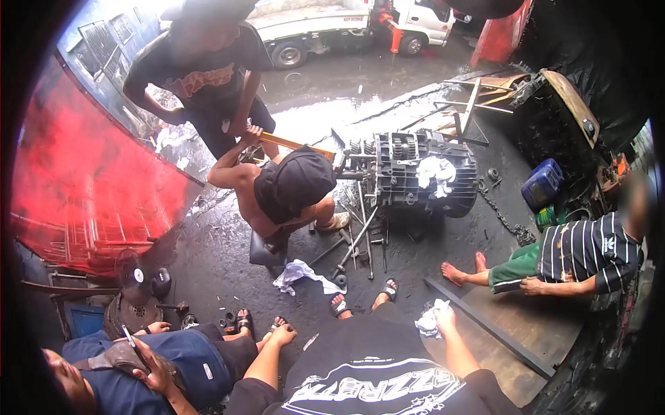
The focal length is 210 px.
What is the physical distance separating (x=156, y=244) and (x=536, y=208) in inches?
151.44

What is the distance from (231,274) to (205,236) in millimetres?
409

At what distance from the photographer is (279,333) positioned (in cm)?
59.6

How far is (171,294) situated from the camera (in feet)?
4.389

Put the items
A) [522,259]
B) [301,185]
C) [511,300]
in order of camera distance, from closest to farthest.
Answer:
[301,185], [522,259], [511,300]

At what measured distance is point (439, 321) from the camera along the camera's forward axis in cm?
55.3

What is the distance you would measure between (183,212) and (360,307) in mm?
1951

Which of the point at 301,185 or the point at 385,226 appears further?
the point at 385,226

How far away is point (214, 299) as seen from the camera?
1.371 metres

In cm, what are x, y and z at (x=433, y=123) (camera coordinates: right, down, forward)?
(93.7, -86.7, 177.5)

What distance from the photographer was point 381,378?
0.763ft

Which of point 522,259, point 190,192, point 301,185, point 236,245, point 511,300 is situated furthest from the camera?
point 190,192

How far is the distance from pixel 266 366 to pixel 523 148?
9.256ft

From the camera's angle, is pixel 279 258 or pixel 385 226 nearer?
pixel 279 258

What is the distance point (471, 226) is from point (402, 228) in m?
0.685

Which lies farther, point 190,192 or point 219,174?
point 190,192

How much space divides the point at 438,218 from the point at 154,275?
8.146 feet

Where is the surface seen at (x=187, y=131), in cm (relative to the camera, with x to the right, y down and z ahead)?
(-270.8, -149.6, 296.9)

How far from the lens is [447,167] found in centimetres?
115.7

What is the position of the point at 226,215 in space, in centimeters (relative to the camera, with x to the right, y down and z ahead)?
(-89.2, 1.8, 156.7)

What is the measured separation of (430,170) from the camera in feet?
3.826

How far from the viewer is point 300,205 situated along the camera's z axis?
718mm

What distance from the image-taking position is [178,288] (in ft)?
4.573
